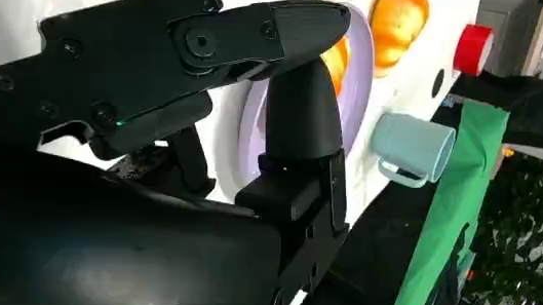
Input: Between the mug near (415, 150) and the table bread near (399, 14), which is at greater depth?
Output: The mug
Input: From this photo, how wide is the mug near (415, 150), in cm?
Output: 11.3cm
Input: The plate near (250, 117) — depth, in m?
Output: 0.285m
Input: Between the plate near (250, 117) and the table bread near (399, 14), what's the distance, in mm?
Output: 224mm
